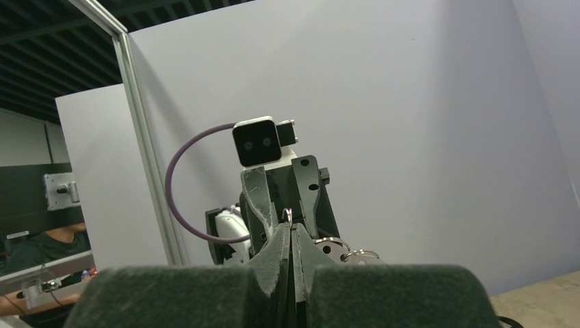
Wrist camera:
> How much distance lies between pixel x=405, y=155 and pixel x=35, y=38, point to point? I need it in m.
3.96 m
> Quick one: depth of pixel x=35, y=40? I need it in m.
3.05 m
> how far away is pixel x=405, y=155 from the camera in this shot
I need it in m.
0.78 m
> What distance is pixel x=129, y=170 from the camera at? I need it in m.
0.93 m
